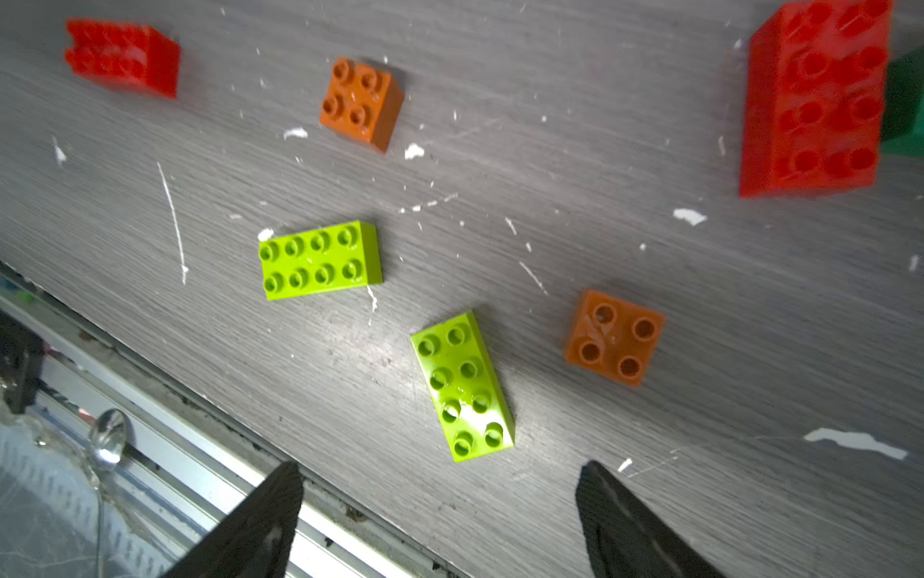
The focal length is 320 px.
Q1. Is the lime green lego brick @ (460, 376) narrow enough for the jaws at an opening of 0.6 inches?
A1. No.

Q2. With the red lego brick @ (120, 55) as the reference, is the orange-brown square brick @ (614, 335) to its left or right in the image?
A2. right

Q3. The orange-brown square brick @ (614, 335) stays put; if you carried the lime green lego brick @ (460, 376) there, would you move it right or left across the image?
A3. right

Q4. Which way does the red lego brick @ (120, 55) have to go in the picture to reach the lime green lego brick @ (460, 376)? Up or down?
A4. down

